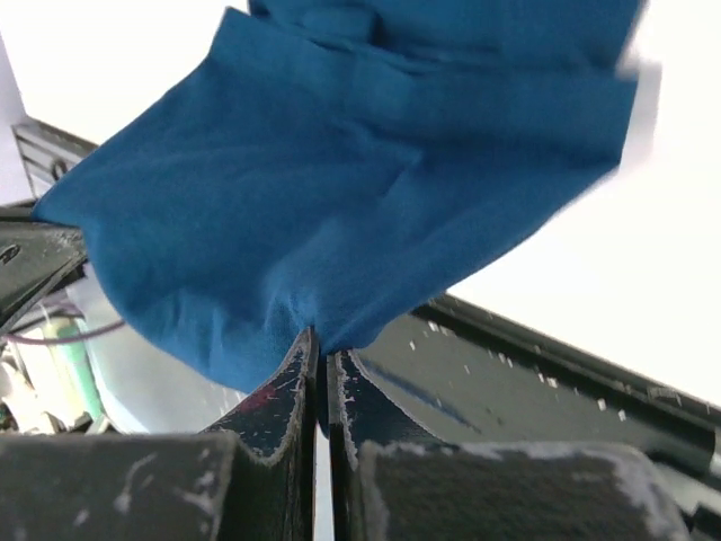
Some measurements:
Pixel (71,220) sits 216 millimeters from the camera.
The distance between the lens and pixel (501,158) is 216 millimeters.
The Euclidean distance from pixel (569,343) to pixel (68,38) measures 529 millimeters.
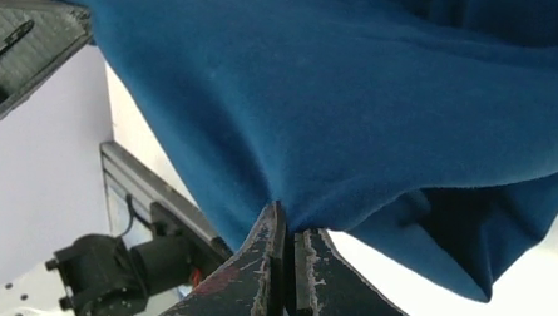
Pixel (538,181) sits 252 millimeters from the camera.
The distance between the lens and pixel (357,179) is 141 millimeters.
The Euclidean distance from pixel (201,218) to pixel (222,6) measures 429 millimeters.
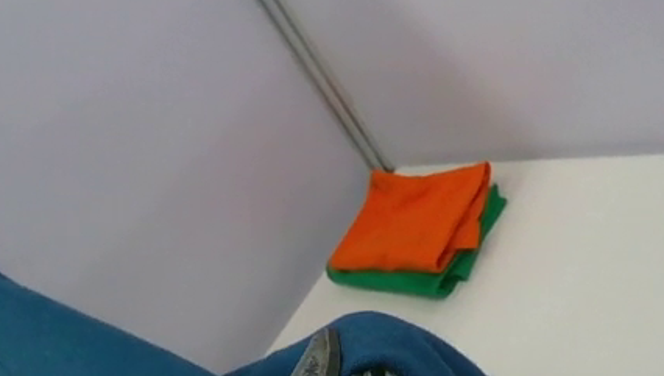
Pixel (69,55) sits 930 millimeters from the camera.
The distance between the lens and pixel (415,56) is 1070 millimeters.
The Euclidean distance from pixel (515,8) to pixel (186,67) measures 488 millimeters.
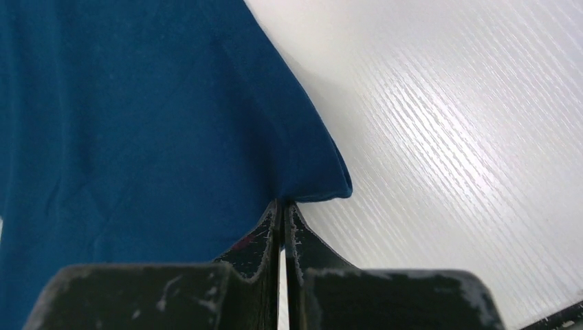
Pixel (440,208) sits 167 millimeters from the camera.
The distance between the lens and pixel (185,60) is 181 millimeters.
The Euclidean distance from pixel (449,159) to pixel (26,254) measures 303 millimeters.
